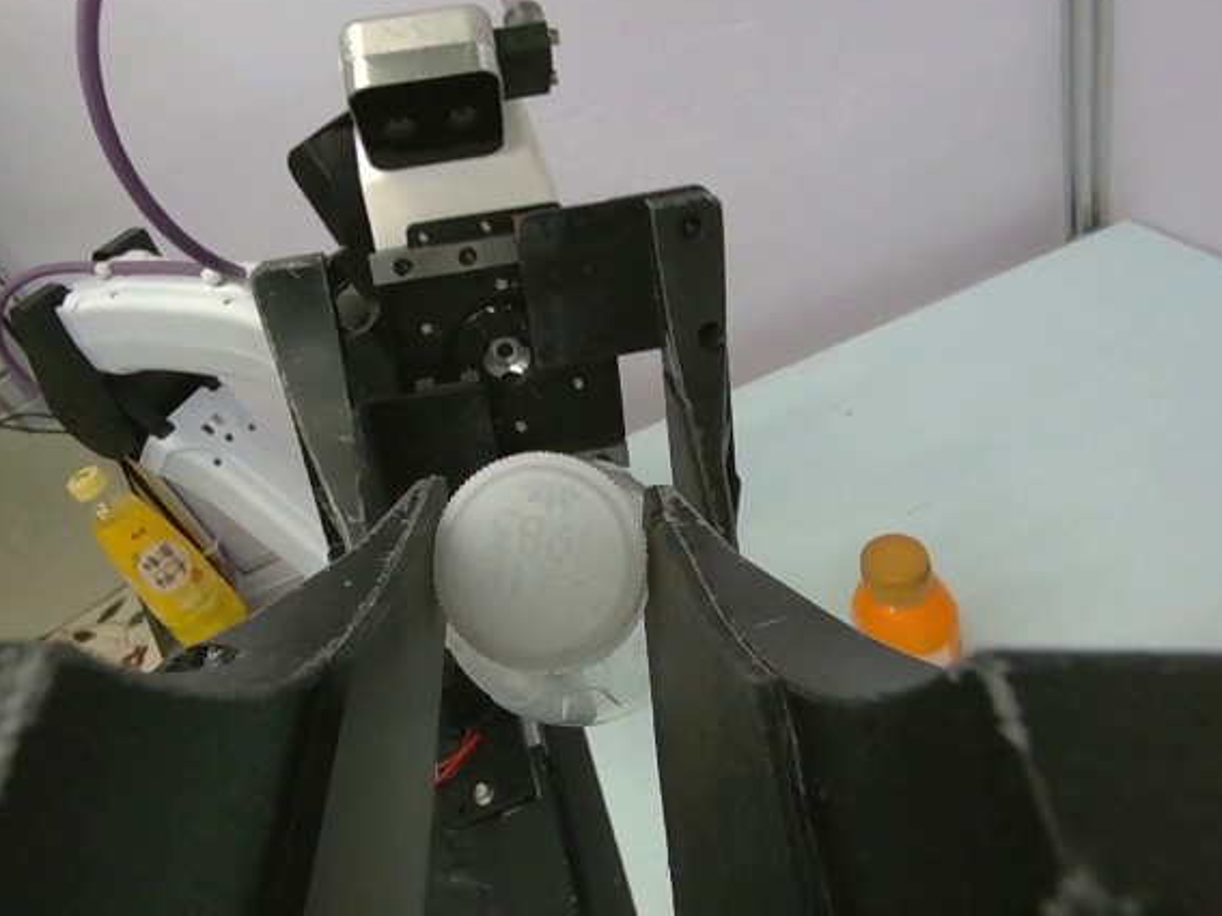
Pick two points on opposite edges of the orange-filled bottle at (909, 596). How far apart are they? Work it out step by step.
Real size ~ 6.1 cm
Edge pixels: (857, 588), (958, 605)
Size in pixels = sqrt((958 - 857)**2 + (605 - 588)**2) = 102 px
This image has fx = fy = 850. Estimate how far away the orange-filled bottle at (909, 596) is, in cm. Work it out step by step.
Depth = focal length * real size / size in pixels = 850 * 6.1 / 102 = 50.8 cm
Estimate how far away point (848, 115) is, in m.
0.805
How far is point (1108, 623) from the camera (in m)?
0.544
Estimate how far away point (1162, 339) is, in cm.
71.8
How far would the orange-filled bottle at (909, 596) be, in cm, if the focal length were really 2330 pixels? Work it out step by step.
Depth = focal length * real size / size in pixels = 2330 * 6.1 / 102 = 139.3 cm
